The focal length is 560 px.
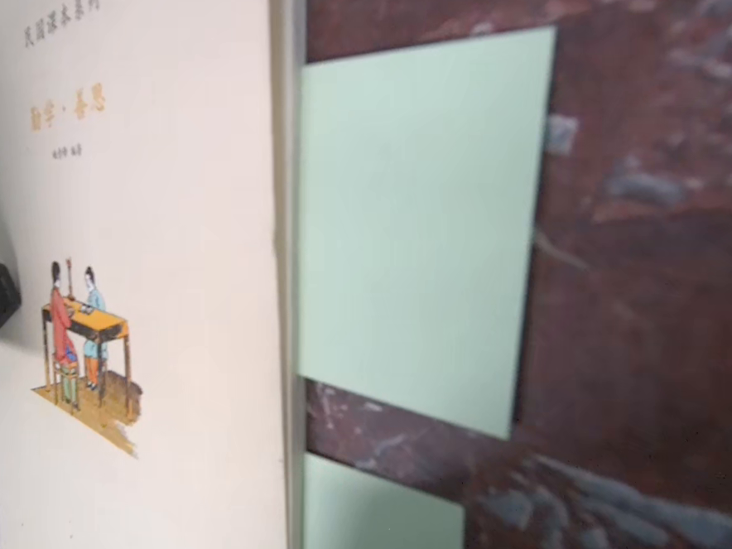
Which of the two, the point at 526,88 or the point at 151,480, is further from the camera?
the point at 151,480

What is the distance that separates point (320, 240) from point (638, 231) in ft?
0.160

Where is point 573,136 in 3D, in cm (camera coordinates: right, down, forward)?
(2.6, -1.6, 7.8)

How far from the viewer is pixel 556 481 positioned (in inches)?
3.21

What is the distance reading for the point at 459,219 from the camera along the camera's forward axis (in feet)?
0.283

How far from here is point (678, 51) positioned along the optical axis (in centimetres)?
7.2

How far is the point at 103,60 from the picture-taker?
0.432 feet

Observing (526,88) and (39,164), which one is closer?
(526,88)

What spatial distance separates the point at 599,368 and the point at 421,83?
45mm

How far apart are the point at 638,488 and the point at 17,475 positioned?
202 millimetres

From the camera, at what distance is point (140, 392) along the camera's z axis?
133mm

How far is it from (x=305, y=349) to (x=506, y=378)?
0.121 ft

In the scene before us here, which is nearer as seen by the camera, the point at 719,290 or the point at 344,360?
the point at 719,290

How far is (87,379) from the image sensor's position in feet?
0.486

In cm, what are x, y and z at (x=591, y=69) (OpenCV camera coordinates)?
(2.7, -2.3, 7.7)

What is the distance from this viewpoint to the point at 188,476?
0.409 feet

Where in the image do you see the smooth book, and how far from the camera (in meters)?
(144, 248), 0.127 meters

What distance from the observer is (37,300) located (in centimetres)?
16.3
